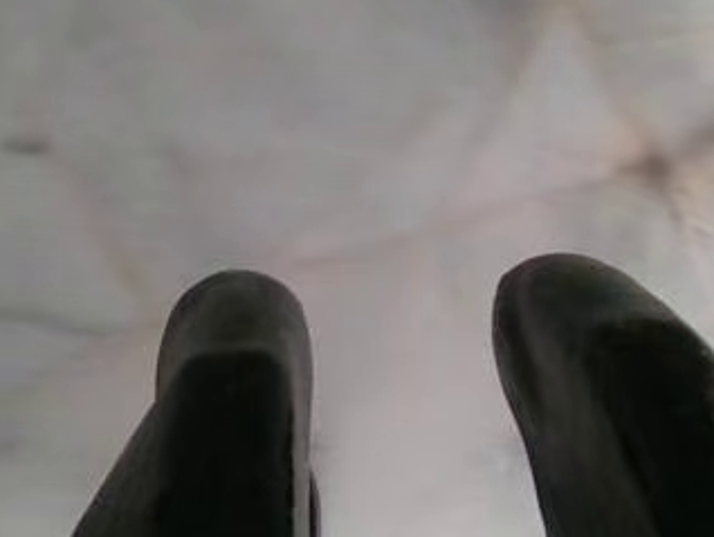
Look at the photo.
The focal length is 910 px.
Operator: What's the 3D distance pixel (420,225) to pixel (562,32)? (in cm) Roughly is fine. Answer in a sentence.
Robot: A straight line from pixel (420,225) to pixel (562,32) would be 18cm long.
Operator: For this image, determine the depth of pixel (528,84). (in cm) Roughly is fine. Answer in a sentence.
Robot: From where the picture was taken, pixel (528,84) is about 68cm away.
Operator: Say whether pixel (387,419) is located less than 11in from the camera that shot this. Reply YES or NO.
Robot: NO
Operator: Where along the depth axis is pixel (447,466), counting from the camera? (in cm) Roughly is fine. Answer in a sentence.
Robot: Along the camera's viewing axis, pixel (447,466) is 65cm out.
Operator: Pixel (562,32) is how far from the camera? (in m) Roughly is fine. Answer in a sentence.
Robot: The range from the camera to pixel (562,32) is 0.69m.
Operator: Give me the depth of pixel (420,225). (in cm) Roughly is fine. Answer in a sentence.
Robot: Pixel (420,225) has a depth from the camera of 67cm.
